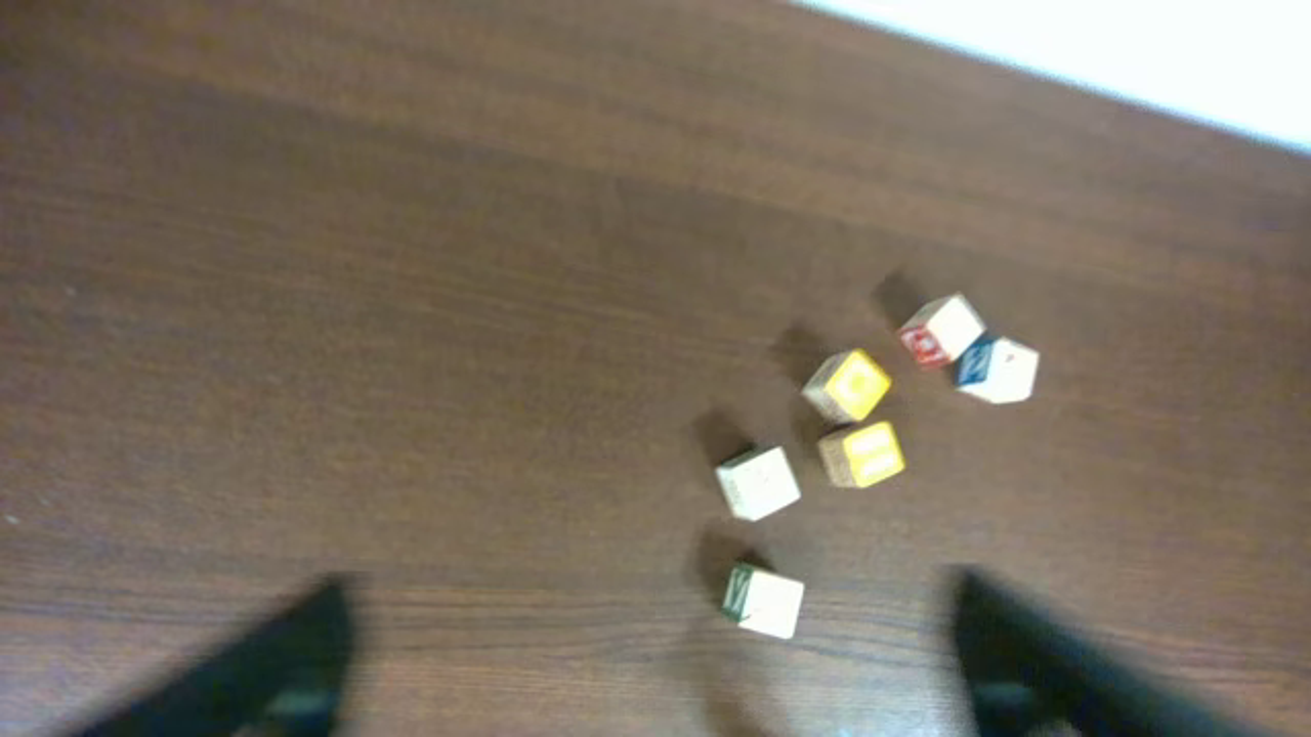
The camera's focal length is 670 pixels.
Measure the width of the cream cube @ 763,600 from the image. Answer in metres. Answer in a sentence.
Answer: The cream cube @ 763,600 is roughly 0.038 m across.
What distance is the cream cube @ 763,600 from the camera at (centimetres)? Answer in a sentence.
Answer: Along the camera's viewing axis, the cream cube @ 763,600 is 34.9 cm out.
